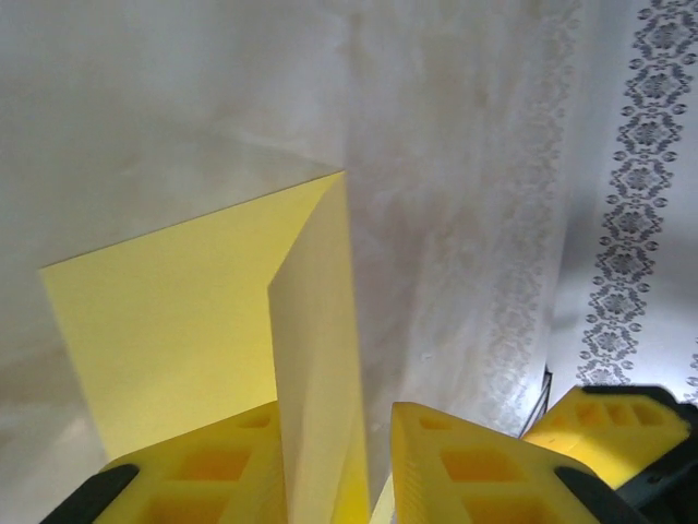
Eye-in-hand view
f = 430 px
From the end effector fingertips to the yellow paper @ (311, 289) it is 2.4 inches.
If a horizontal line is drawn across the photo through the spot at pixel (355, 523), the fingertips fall above it.
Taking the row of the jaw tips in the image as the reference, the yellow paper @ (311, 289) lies above it.
